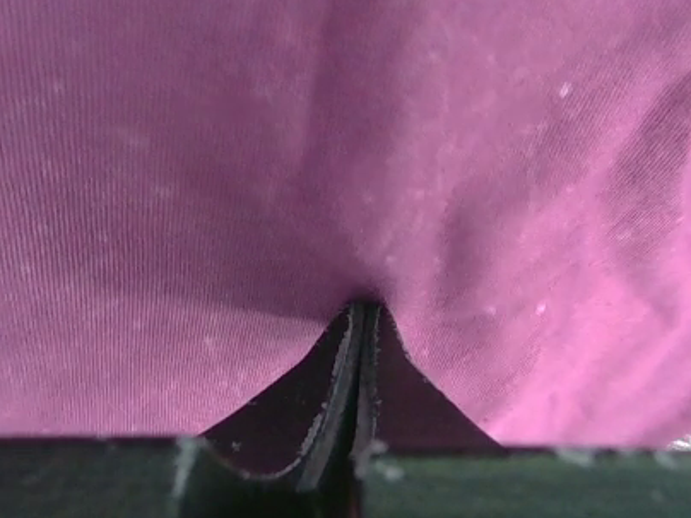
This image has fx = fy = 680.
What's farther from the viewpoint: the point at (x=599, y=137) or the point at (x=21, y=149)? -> point at (x=599, y=137)
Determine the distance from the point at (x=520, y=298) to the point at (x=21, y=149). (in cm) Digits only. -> 10.7
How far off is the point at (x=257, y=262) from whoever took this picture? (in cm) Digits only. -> 12.6
